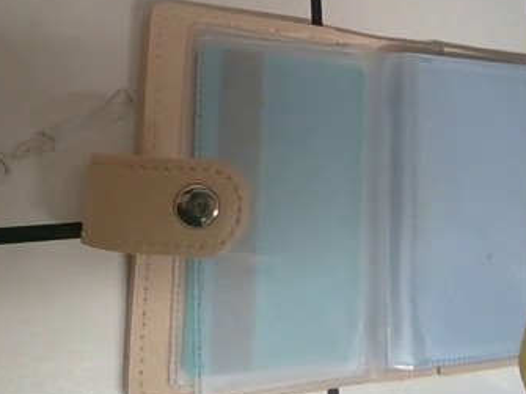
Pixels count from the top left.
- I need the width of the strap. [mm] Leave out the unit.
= 22
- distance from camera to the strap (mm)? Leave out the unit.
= 137
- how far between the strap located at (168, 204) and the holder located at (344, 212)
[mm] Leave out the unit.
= 64
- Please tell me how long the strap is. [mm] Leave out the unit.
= 38
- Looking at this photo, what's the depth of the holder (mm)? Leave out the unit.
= 178
